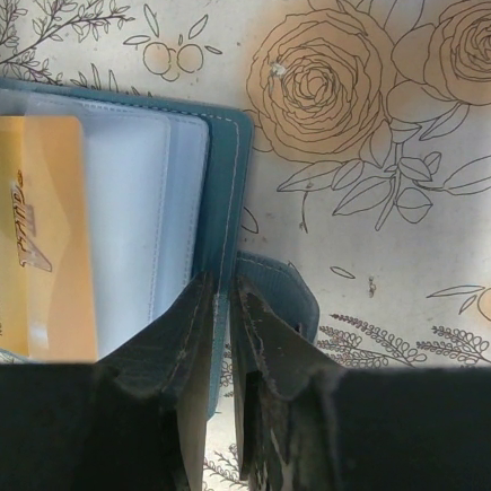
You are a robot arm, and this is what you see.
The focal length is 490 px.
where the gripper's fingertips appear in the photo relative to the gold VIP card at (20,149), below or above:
Below.
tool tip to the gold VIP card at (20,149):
0.076 m.
